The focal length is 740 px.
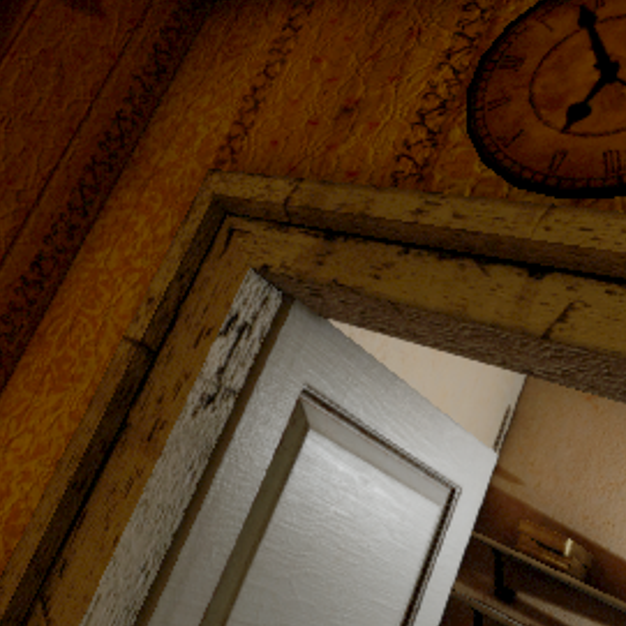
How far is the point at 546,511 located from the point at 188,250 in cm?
272

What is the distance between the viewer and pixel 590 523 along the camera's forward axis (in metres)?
3.64

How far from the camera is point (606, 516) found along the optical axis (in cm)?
362

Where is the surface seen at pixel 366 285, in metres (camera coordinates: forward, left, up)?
(1.33, -0.08, 0.06)

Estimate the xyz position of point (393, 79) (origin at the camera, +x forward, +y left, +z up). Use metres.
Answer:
(1.51, -0.16, 0.48)

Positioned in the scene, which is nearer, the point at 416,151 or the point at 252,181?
the point at 416,151

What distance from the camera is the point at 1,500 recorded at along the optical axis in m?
1.61

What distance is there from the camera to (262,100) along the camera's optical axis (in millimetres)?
1708

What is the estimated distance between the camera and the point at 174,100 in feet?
6.26

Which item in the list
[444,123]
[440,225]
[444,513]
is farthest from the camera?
[444,513]

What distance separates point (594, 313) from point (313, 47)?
36.3 inches

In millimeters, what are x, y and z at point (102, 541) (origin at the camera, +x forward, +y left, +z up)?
(1400, 396, -416)

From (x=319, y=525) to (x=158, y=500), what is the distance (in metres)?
0.48

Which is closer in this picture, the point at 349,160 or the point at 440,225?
the point at 440,225

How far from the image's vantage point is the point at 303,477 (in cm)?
171

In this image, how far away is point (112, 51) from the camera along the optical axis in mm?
1792

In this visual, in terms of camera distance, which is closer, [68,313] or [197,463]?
[197,463]

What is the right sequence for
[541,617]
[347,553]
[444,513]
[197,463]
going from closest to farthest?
[197,463], [347,553], [444,513], [541,617]

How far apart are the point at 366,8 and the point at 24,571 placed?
1.38m

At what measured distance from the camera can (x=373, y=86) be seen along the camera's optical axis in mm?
1532

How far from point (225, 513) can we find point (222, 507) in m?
0.02

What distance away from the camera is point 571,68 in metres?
1.29

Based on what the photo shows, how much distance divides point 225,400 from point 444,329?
1.54ft
